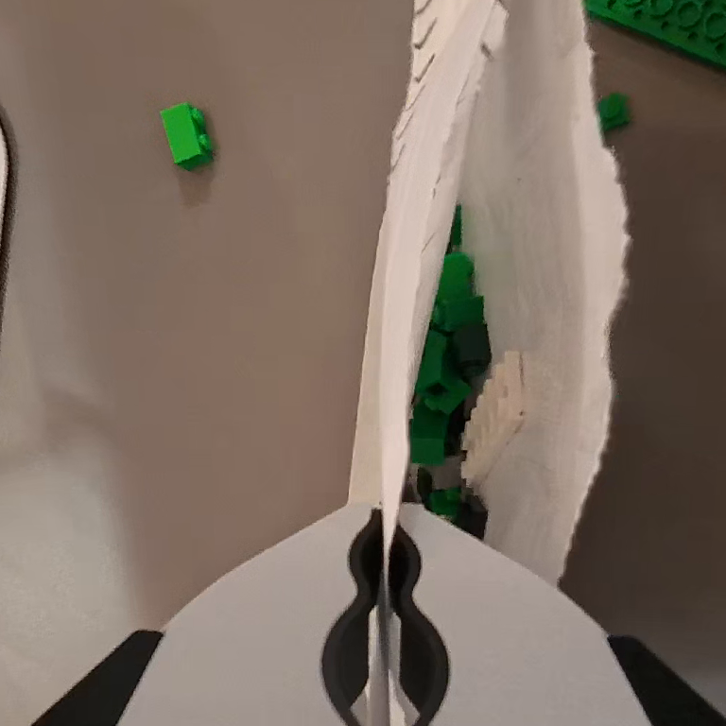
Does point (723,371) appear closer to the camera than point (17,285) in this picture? yes
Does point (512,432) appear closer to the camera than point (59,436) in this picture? yes
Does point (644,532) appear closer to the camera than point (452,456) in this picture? no
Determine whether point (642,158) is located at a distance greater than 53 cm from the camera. no
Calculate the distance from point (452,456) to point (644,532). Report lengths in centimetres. 7.9
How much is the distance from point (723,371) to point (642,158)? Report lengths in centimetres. 6.6
